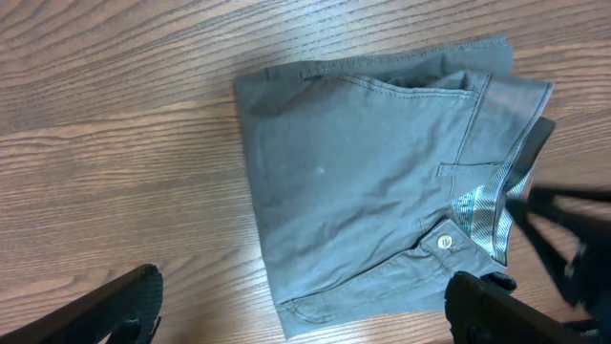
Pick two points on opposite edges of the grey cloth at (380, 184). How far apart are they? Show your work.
Real size: about 27.6 cm
Edge pixels: (253, 206), (507, 163)
Size in pixels = sqrt((507 - 253)^2 + (206 - 163)^2) = 258 px
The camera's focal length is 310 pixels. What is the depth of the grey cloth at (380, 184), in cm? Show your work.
Depth = focal length * real size / size in pixels = 310 * 27.6 / 258 = 33.2 cm
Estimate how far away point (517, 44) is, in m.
0.301
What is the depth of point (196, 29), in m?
0.274
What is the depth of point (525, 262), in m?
0.388
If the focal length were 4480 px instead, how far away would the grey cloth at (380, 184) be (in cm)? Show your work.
Depth = focal length * real size / size in pixels = 4480 * 27.6 / 258 = 479.3 cm
